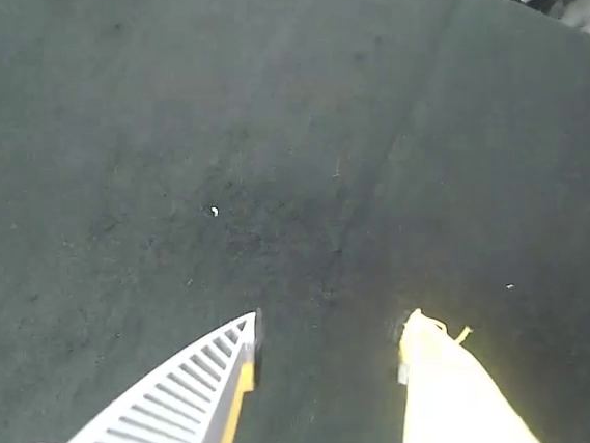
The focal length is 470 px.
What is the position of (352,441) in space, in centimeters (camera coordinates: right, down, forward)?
(3.5, 13.4, 29.2)

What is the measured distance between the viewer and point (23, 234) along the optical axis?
30.2cm

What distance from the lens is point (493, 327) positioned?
12.16 inches

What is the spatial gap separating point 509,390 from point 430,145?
6.50 inches

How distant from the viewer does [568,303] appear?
0.315 m

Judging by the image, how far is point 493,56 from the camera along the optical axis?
1.126ft

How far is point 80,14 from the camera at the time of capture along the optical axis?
33.1 centimetres

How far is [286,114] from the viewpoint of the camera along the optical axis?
1.079 ft

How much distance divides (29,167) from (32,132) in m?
0.025

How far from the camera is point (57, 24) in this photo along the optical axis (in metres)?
0.329

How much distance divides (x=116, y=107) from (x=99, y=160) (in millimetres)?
39

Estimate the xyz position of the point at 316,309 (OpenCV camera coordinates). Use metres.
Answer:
(0.014, 0.057, 0.305)

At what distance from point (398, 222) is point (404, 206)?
0.46 inches

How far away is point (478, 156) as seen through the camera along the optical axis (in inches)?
12.96

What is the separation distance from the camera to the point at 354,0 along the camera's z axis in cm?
34.6

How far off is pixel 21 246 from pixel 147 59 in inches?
5.97

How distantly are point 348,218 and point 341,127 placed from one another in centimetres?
6.5

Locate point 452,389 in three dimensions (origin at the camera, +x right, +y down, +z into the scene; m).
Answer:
(0.030, 0.032, 0.092)
